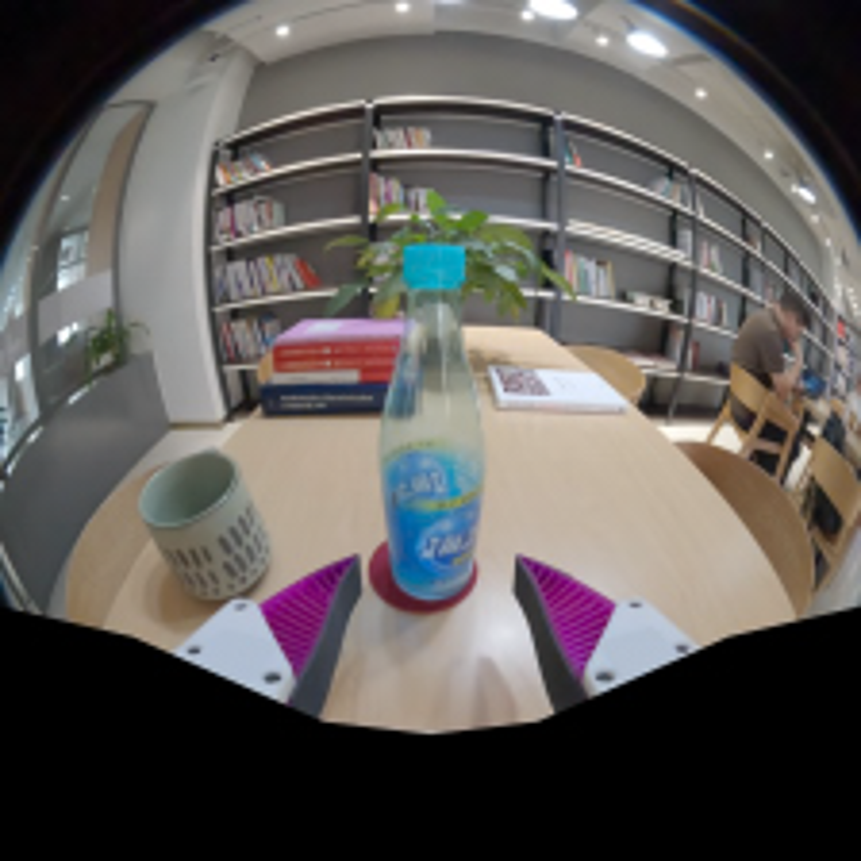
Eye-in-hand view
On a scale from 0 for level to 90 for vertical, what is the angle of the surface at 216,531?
88 degrees.
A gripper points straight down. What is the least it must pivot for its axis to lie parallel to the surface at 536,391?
88 degrees.
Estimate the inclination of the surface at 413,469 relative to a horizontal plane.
84 degrees.
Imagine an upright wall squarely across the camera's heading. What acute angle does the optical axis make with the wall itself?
61 degrees.
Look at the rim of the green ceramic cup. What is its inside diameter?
0.088 m.
